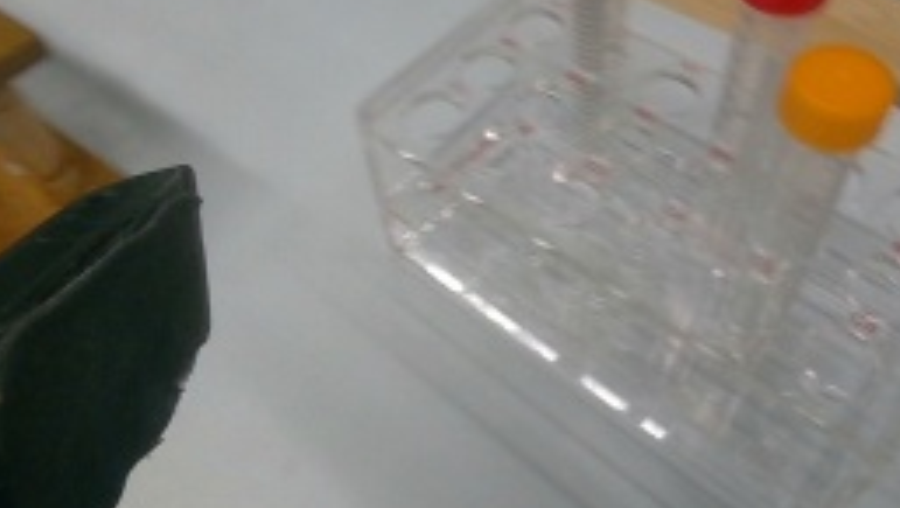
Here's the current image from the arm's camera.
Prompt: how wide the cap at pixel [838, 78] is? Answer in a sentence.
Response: I'd put it at 1.9 centimeters.

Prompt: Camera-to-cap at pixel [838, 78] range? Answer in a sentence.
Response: The camera is 14.7 centimeters from the cap at pixel [838, 78].

